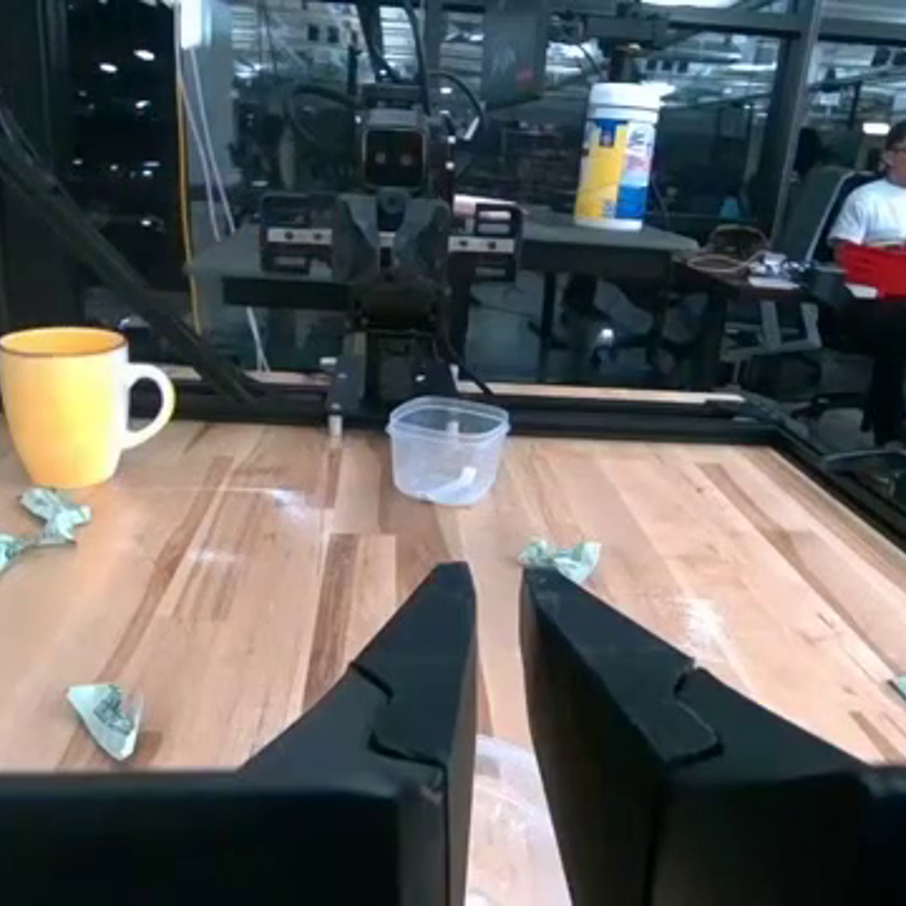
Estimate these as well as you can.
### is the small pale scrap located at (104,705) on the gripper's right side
No

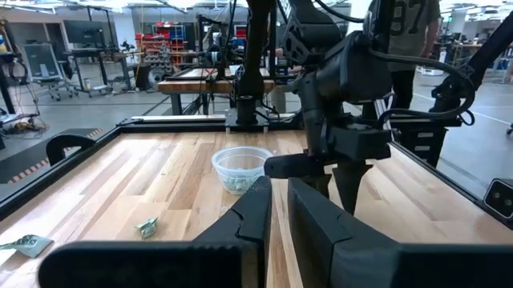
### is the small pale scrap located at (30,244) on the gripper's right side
No

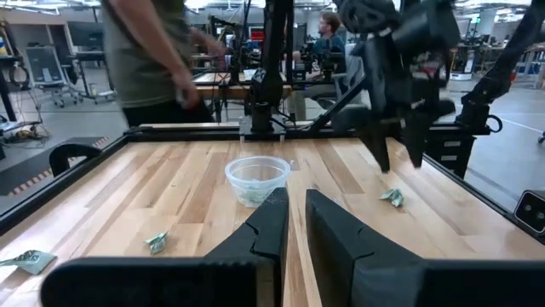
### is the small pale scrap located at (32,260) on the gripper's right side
No

